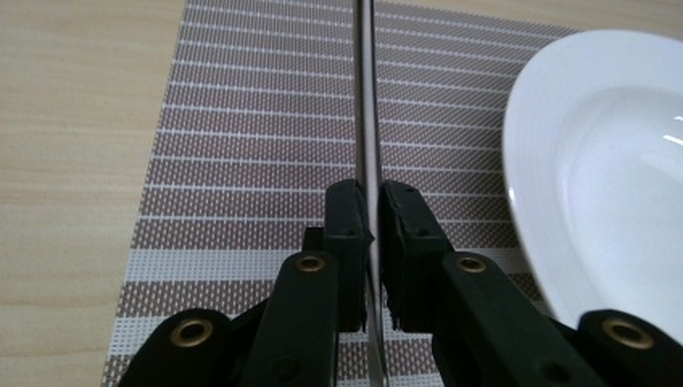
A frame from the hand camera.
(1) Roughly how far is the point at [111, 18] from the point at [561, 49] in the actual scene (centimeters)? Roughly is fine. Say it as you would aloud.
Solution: twenty-one centimetres
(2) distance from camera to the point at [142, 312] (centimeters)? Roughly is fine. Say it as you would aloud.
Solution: eleven centimetres
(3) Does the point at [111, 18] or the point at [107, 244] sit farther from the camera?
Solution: the point at [111, 18]
